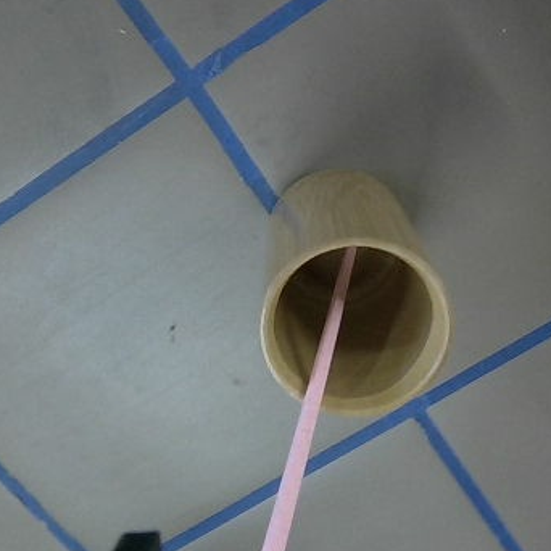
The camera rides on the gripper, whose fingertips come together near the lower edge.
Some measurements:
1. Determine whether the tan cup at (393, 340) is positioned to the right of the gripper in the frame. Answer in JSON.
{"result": true}
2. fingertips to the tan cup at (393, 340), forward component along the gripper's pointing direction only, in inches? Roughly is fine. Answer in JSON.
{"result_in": 8}
